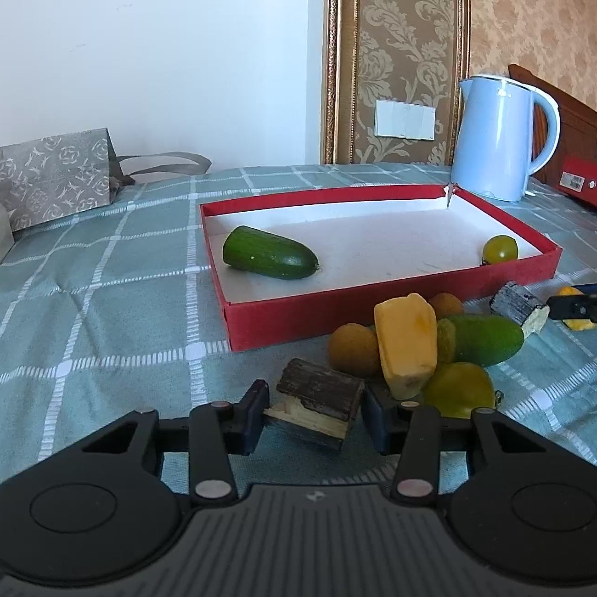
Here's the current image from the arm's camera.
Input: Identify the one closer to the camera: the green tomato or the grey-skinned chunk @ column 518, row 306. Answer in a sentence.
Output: That would be the grey-skinned chunk.
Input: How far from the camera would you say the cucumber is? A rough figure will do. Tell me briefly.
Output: About 10 in.
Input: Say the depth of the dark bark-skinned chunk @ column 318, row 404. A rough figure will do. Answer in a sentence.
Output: The dark bark-skinned chunk @ column 318, row 404 sits about 5 in away.
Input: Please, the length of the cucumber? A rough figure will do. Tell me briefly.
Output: around 3 in
